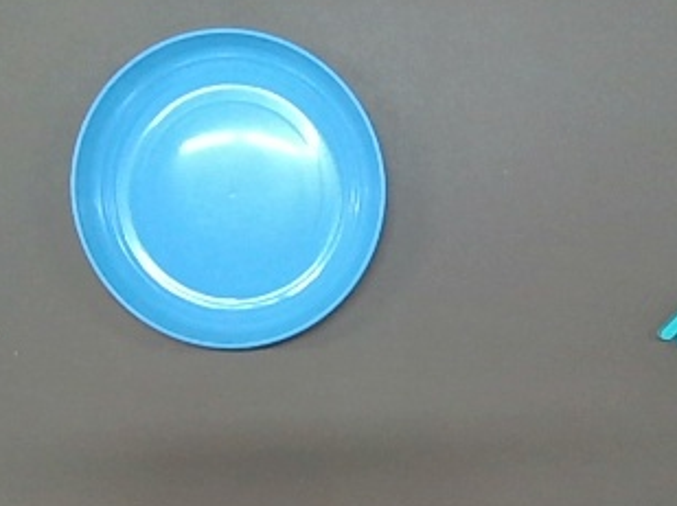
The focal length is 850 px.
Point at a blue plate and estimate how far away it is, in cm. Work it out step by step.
Location: (226, 154)
Opposite edges: (228, 31), (228, 347)
Apparent span = 347 - 31 = 316 px
True span ≈ 19.7 cm
Depth = focal length · true span / apparent span = 850 · 19.7 / 316 = 53.0 cm
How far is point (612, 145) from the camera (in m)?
0.55
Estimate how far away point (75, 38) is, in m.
0.54
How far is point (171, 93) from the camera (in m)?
0.54
